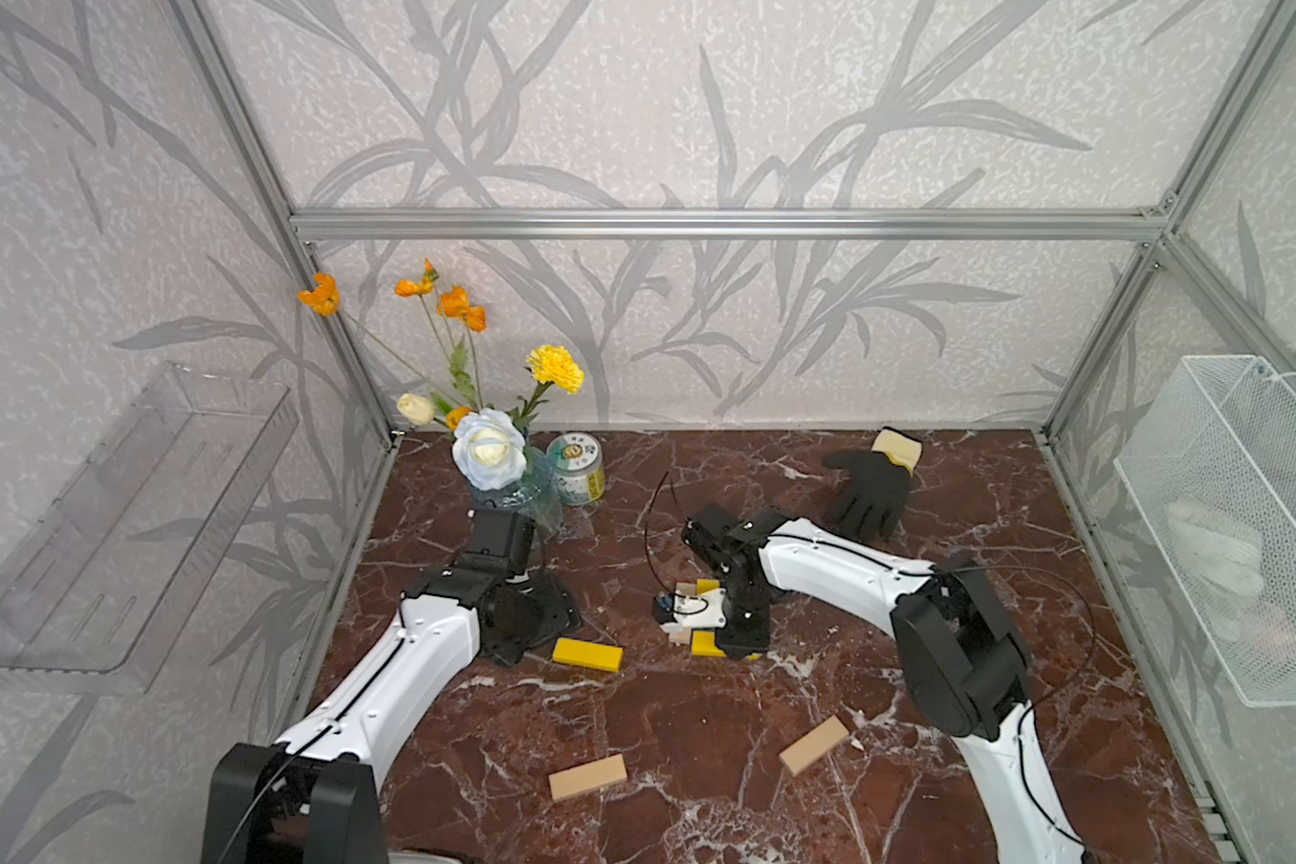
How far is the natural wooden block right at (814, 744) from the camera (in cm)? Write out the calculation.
Opposite edges: (785, 767), (842, 722)
Real size ≈ 9.0 cm
Size in pixels = √((842 - 785)² + (767 - 722)²) = 73 px
Focal length ≈ 700 px
Depth = focal length × real size / size in pixels = 700 × 9.0 / 73 = 86.3 cm
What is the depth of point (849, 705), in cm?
91.7
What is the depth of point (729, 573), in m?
0.751
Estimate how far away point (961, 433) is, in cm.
124.5
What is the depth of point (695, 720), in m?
0.906
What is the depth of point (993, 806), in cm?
63.3
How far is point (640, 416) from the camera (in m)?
1.262
